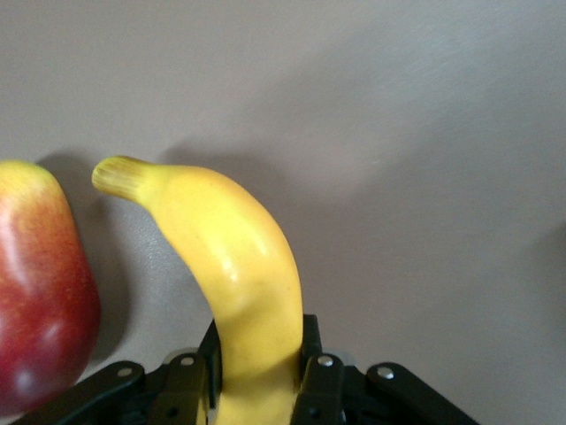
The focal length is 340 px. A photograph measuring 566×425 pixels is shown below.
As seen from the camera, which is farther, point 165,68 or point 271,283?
point 165,68

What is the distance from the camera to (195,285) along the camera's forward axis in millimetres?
198

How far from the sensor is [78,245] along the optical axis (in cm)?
17.2

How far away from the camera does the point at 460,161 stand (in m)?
0.191

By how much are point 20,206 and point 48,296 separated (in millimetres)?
41

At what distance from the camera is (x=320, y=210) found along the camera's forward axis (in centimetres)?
19.4

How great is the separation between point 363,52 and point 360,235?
0.100 m

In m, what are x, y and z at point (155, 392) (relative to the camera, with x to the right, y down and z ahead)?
(-0.041, 0.056, 0.108)

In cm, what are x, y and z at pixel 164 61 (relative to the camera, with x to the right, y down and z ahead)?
(-6.5, -8.3, 18.2)

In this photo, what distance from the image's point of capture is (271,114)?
0.187 meters

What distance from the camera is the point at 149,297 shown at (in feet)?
0.653

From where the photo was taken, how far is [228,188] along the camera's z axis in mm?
132

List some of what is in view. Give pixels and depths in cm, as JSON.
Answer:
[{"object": "banana", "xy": [240, 266], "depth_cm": 12.1}]

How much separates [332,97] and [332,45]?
27 mm

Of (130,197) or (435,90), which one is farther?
(435,90)

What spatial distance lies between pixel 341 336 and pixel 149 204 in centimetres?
13.5

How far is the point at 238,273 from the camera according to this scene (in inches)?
4.76

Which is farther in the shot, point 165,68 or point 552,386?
point 552,386
